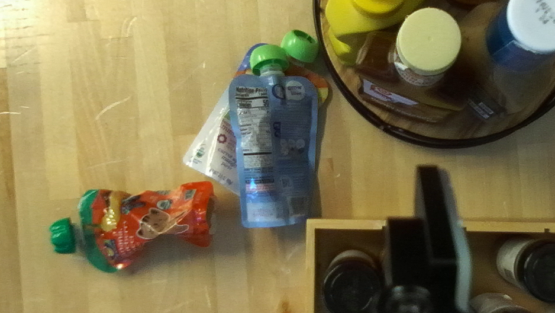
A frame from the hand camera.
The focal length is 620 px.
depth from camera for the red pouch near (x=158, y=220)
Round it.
about 53 centimetres

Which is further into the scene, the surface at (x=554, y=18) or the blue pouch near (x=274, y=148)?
the blue pouch near (x=274, y=148)

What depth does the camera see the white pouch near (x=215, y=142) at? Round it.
about 55 centimetres

